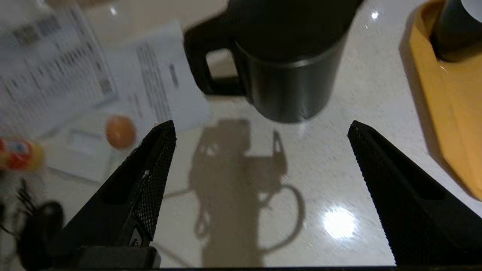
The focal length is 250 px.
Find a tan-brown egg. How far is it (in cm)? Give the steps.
Position in the image: (119, 125)
Opposite edges: (120, 115), (120, 148)
Apparent span = 148 - 115 = 33 px
Physical span ≈ 5.6 cm
Depth = focal length * physical span / apparent span = 250 * 5.6 / 33 = 42.4 cm
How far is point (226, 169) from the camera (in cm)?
39.8
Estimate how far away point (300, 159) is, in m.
0.379
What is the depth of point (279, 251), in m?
0.359
